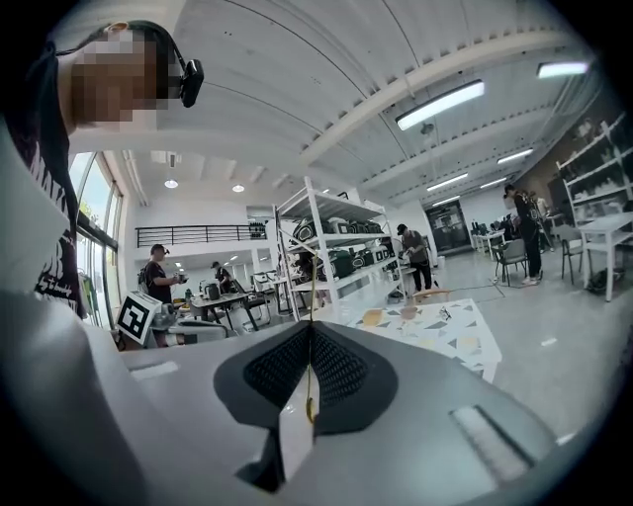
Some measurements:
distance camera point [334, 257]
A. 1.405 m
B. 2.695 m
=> A
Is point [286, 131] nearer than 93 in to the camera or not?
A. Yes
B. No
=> A
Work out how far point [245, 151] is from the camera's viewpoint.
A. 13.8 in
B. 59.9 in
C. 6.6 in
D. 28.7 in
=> B
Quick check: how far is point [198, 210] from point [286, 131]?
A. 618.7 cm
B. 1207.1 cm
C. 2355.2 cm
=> A
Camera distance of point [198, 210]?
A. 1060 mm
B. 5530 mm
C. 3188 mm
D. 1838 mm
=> B
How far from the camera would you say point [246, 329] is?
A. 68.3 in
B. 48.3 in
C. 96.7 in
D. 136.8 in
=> C
